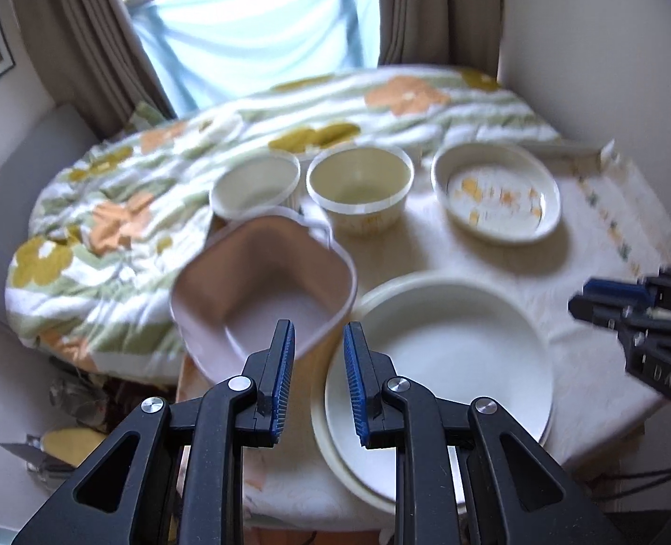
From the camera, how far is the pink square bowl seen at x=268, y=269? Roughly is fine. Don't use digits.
Thirty centimetres

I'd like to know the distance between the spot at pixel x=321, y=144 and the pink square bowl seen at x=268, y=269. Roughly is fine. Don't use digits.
Fifty-four centimetres

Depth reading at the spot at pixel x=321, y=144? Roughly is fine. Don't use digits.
Seventy-two centimetres

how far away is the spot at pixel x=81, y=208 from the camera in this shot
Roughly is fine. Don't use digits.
Sixty-six centimetres

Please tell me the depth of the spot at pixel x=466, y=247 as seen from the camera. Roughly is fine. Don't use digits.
Twenty-nine centimetres

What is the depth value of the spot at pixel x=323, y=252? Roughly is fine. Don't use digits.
Twenty-five centimetres

